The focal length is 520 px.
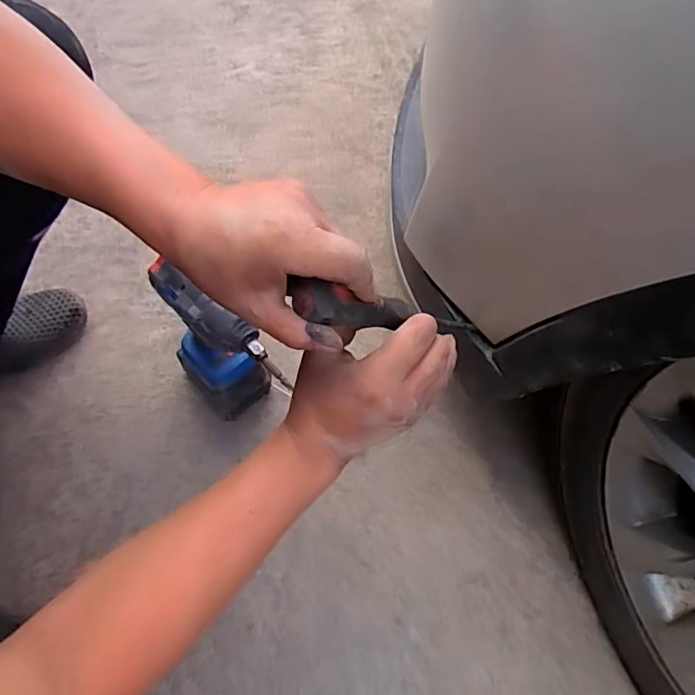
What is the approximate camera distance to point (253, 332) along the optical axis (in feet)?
1.68

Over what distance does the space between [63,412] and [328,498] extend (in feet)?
1.28

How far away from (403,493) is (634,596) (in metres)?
0.31

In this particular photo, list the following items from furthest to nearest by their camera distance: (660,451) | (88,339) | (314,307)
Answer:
(88,339) → (660,451) → (314,307)

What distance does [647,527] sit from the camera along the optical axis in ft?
2.08

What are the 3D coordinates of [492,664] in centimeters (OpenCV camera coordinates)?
(18.8, 41.5, 67.9)

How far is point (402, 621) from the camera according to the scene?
0.68 meters

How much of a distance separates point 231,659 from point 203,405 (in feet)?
1.10

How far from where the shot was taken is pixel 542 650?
711mm

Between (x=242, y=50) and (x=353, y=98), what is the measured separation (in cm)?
24.8

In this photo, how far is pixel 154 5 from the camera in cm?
107.2

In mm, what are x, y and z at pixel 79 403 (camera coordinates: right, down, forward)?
(-382, 80, 717)

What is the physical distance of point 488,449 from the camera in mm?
811

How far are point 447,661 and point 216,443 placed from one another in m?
0.42

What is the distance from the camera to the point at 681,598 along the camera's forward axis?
2.075ft

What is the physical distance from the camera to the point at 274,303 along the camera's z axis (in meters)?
0.34

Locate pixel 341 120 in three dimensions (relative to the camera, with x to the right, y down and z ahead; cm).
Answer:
(-1.4, -43.8, 103.2)

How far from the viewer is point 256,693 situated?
0.62m

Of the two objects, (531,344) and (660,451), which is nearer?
(531,344)

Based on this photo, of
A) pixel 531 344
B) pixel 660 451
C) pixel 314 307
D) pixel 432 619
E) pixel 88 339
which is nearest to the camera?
pixel 314 307

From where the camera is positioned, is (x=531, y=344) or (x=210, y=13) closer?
(x=531, y=344)

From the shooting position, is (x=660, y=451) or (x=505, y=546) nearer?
(x=660, y=451)

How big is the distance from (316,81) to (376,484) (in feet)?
2.62
